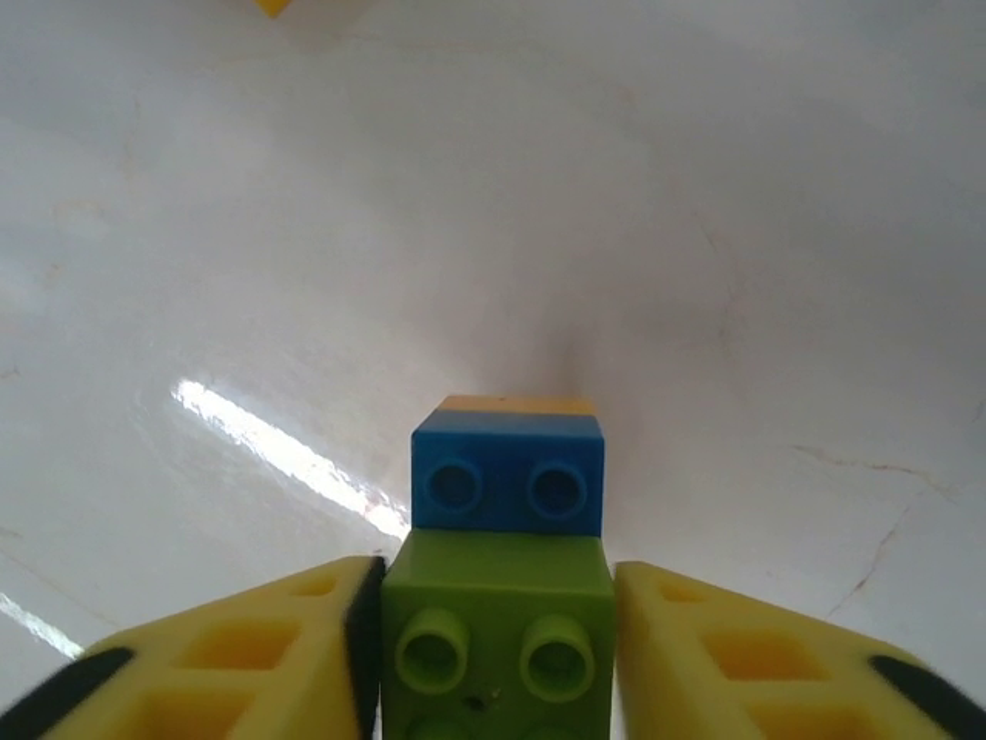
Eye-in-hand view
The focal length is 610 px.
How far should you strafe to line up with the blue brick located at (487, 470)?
Left by 0.2 centimeters.
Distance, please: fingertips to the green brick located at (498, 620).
1.6 centimeters.
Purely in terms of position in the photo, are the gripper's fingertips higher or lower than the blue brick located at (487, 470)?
Lower.
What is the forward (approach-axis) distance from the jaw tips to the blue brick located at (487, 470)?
0.8 centimeters.
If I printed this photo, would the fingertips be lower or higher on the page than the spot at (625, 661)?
Higher.
